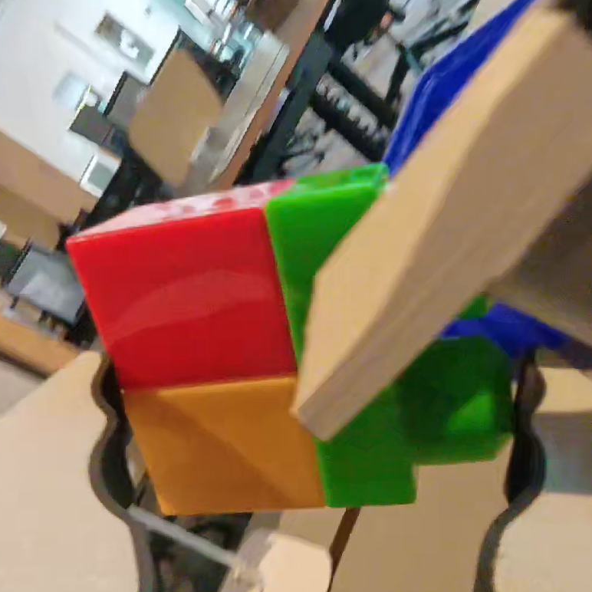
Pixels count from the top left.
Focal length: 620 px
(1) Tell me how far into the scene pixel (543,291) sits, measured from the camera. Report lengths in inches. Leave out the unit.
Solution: 2.9
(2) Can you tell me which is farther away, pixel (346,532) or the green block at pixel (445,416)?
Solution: pixel (346,532)
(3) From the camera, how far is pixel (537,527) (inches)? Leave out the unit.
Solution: 2.9
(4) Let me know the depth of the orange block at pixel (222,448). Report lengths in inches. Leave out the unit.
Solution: 4.9
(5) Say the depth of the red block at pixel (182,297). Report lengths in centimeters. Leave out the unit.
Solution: 11.5
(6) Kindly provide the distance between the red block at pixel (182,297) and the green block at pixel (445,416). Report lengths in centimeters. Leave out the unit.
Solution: 5.4
